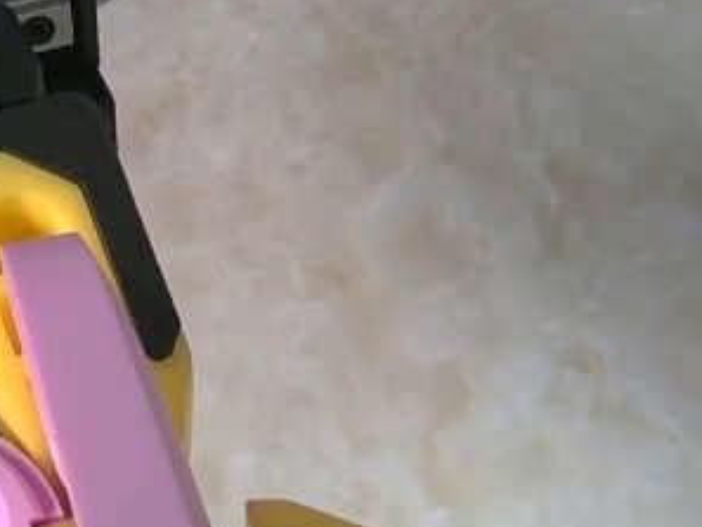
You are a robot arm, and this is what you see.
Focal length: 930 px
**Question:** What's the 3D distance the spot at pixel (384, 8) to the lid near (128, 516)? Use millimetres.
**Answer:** 492 millimetres

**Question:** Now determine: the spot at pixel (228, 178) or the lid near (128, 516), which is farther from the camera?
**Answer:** the spot at pixel (228, 178)

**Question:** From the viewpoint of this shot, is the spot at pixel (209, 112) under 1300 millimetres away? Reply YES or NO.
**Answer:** YES

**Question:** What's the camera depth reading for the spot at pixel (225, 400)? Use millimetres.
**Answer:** 431 millimetres

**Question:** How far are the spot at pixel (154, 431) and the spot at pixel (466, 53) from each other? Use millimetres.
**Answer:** 451 millimetres

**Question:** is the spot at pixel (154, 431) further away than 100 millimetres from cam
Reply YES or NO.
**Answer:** NO

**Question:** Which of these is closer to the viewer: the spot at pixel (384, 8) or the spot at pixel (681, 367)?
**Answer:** the spot at pixel (681, 367)

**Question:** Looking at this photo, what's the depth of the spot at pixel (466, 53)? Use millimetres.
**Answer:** 497 millimetres

